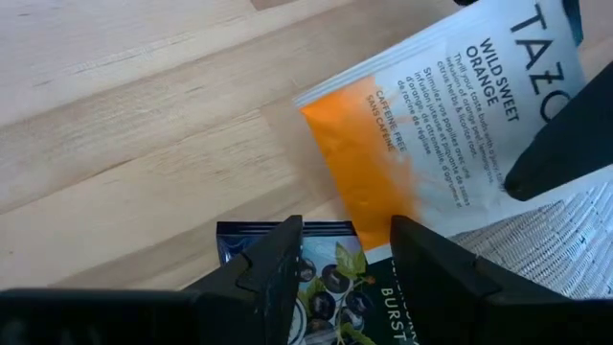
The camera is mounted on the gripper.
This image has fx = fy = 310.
What's the left-right and up-down distance between where the gripper is pointing and the dark sachet near <330, 288>?
Left: 2 mm; down: 19 mm.
